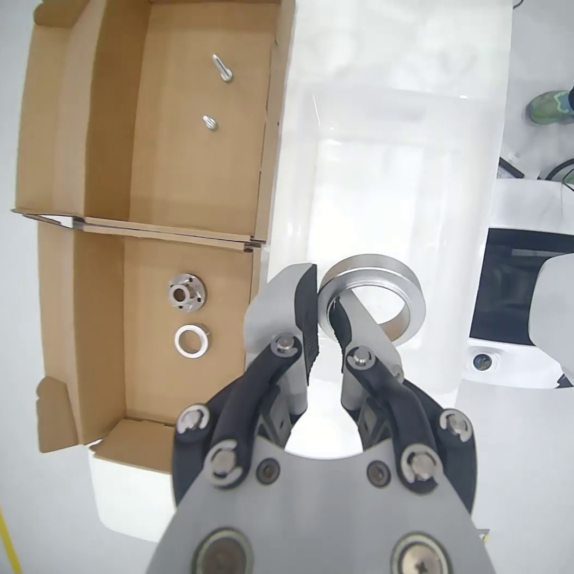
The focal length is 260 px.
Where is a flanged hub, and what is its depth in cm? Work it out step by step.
Position in the image: (185, 291)
Edges: (167, 293), (206, 293)
Size in pixels = 206 − 167 = 39 px
Real size ≈ 5.0 cm
Depth = focal length × real size ÷ size in pixels = 260 × 5.0 ÷ 39 = 33.3 cm
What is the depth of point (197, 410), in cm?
7.3
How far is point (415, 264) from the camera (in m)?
0.350
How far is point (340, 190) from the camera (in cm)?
34.2
